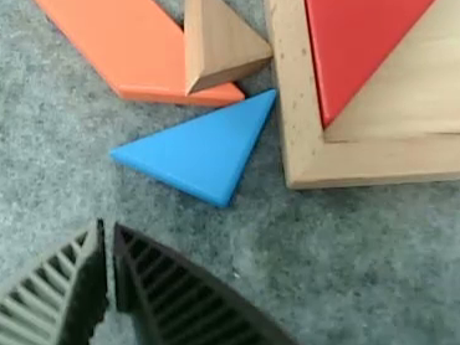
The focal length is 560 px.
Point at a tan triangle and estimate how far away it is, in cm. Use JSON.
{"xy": [218, 41], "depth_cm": 14.9}
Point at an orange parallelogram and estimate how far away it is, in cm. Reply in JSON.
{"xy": [122, 36], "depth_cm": 15.9}
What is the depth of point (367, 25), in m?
0.148
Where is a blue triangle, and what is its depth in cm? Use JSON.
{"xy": [202, 149], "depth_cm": 14.7}
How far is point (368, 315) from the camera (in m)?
0.142
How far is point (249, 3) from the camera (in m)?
0.168
